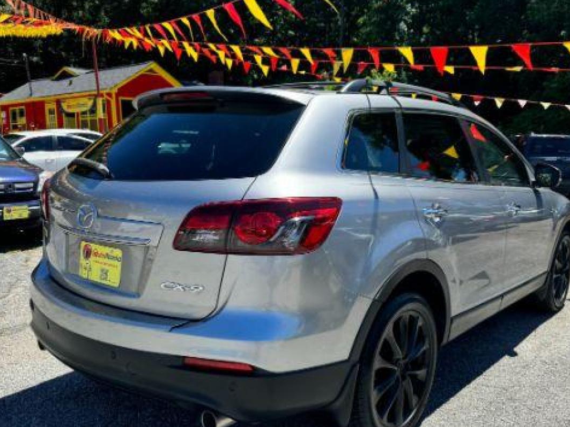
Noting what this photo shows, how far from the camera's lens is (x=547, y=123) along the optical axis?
91.4 ft

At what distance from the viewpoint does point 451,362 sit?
392cm

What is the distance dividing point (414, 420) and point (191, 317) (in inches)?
54.5

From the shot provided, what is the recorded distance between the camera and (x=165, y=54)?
147 feet

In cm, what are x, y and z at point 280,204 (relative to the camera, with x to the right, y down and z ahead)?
(-2, -3, 227)

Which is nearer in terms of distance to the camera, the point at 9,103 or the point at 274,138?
the point at 274,138

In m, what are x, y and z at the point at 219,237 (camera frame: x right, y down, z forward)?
(-0.25, 0.09, 2.25)

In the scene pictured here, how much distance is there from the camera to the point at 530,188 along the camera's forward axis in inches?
168

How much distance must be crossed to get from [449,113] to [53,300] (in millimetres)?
2464

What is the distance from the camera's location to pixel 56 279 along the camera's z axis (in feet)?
9.43

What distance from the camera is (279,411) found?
2250 mm

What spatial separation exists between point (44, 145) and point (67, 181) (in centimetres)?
1077

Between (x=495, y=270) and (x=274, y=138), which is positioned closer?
(x=274, y=138)

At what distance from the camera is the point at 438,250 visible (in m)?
2.99

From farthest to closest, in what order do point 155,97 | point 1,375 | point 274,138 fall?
point 1,375, point 155,97, point 274,138

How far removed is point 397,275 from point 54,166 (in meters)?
11.0

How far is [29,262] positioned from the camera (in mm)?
6650

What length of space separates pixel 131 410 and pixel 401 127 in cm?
210

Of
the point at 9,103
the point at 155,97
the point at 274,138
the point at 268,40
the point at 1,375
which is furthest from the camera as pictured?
the point at 268,40

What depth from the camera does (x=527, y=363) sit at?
3921mm

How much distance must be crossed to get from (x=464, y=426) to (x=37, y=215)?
5892mm

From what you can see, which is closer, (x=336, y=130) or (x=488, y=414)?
(x=336, y=130)

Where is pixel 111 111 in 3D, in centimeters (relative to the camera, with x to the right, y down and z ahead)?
(-806, -474, 2774)
